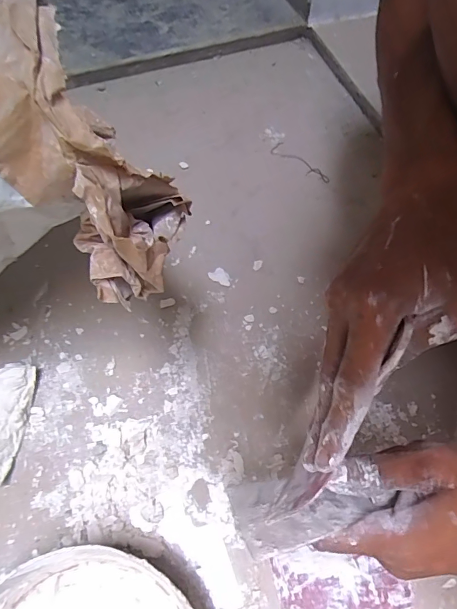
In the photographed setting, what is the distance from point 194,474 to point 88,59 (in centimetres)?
57.0

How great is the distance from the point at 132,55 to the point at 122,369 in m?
0.461

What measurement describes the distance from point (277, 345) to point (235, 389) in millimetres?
65

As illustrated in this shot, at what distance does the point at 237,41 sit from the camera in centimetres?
64.1

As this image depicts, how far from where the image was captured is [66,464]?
378 millimetres

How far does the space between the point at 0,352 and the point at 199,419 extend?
0.705ft

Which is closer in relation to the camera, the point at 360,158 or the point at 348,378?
the point at 348,378

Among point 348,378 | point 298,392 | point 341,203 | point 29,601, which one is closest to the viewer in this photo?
point 348,378

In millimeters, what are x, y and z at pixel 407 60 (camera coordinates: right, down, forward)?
(123, -167, 290)

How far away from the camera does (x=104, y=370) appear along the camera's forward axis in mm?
417

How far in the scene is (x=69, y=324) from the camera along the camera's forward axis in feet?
1.435

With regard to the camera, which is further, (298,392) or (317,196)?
(317,196)

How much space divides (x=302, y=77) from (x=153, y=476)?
0.595 meters

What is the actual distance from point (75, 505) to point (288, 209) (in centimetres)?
39.5

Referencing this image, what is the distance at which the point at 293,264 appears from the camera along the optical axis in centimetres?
48.2

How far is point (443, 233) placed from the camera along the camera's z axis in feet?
0.730

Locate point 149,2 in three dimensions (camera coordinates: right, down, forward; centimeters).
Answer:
(-12.5, -47.9, 66.3)

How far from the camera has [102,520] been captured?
35.3 centimetres

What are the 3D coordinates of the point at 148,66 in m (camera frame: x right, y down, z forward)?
(-0.116, -0.347, 0.608)

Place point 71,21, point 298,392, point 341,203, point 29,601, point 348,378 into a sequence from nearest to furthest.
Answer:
1. point 348,378
2. point 29,601
3. point 298,392
4. point 341,203
5. point 71,21

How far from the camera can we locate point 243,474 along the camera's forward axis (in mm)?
379

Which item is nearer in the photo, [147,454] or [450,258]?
[450,258]

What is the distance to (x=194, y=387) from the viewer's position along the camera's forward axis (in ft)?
1.357
